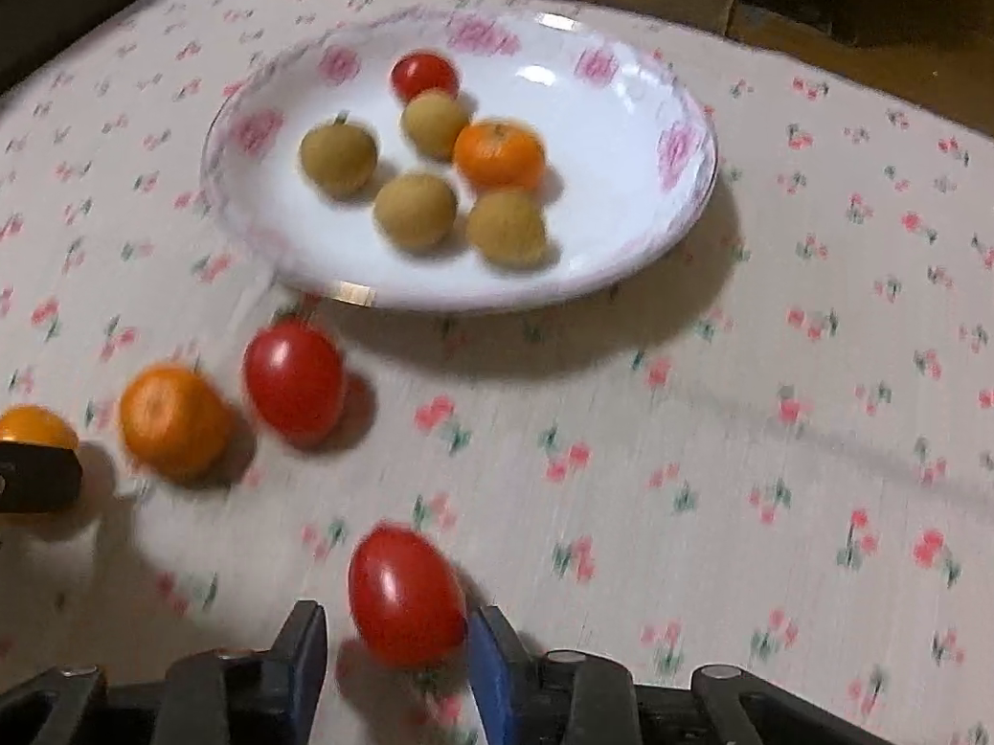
How much is the width of the red tomato located at (404, 592)? Reply in plain English.
Around 2.3 cm across.
Based on this photo, what's the distance between the red tomato located at (404, 592) and the white plate located at (627, 138)? Reply in plain English.
Best guess: 20.7 cm.
